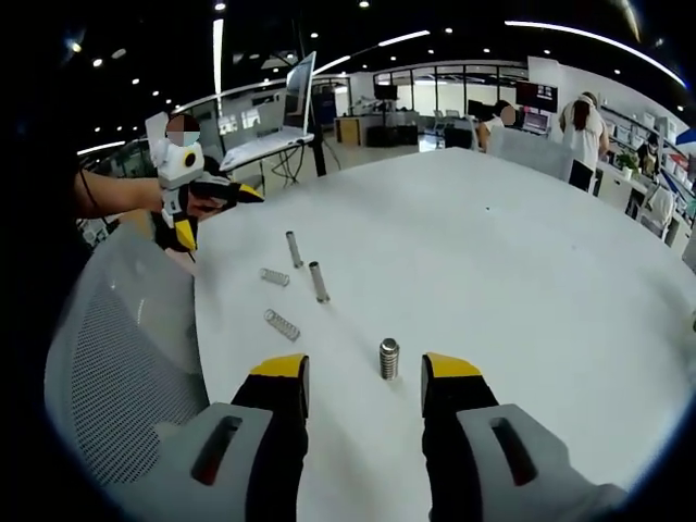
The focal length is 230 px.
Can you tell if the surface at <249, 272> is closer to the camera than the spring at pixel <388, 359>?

nope

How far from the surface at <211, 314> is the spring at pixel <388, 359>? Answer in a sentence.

My estimate is 260 mm.

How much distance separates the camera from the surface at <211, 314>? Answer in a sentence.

It's about 280 mm away.

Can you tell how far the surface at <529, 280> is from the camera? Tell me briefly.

Approximately 276 mm.

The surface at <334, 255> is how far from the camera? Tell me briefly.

About 371 mm.

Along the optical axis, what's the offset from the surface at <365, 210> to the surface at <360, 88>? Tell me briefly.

By about 4406 mm.

